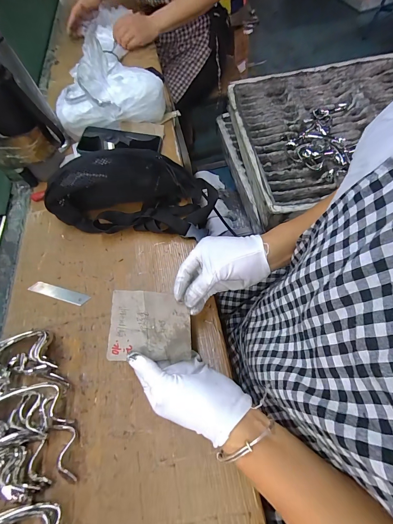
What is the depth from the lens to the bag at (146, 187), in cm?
45.2
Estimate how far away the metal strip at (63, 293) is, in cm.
41.1
